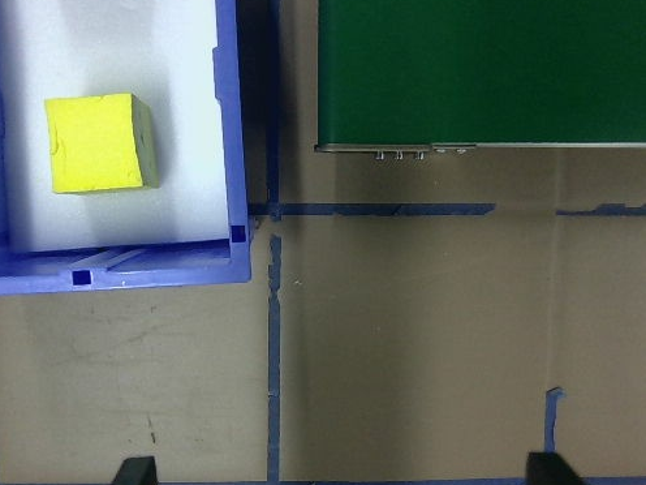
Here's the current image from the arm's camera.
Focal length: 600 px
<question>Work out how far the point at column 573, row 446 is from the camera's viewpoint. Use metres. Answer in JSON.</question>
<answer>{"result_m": 0.528}</answer>
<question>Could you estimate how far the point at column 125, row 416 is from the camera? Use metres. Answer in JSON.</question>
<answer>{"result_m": 0.500}</answer>
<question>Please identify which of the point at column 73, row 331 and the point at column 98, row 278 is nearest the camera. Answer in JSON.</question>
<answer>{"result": "point at column 98, row 278"}</answer>
